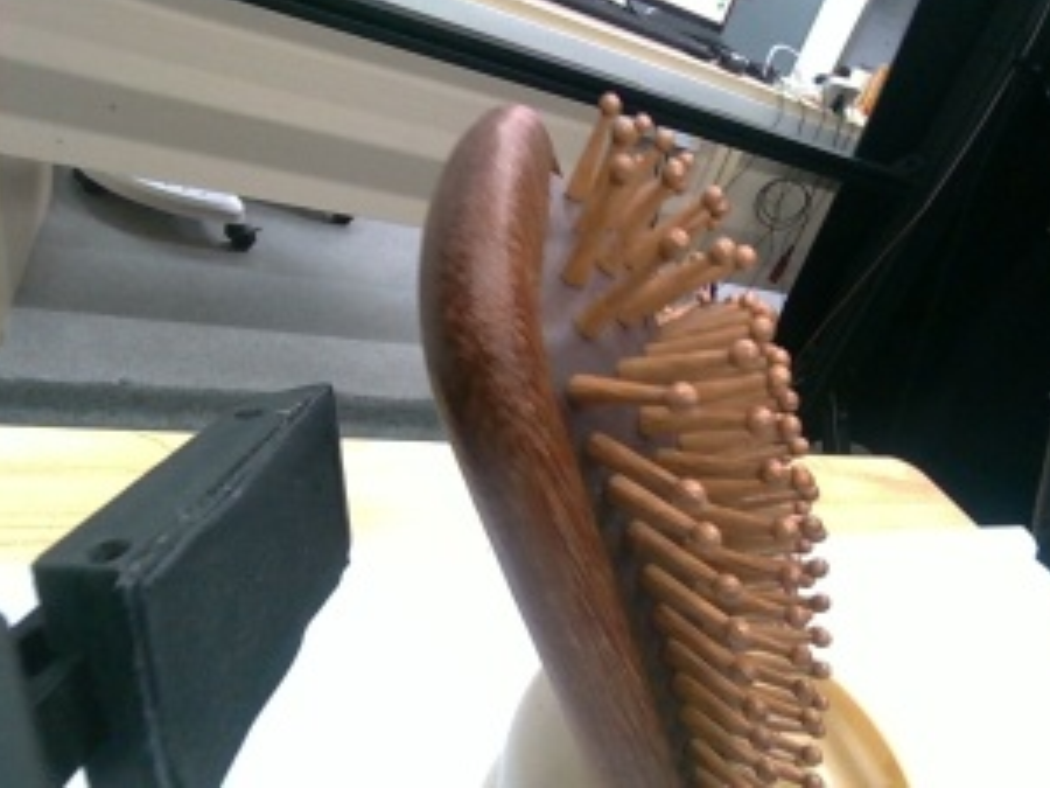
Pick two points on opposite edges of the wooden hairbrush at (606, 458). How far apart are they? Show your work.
Real size ≈ 3.4 cm
Edges: (471, 493), (794, 412)
Size in pixels = √((794 − 471)² + (493 − 412)²) = 333 px
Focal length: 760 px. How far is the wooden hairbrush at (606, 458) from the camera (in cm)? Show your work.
Depth = focal length × real size / size in pixels = 760 × 3.4 / 333 = 7.8 cm
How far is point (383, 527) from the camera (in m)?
0.321
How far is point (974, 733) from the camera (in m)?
0.338
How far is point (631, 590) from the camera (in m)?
0.077
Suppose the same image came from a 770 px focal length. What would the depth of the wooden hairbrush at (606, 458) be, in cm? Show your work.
Depth = focal length × real size / size in pixels = 770 × 3.4 / 333 = 7.9 cm
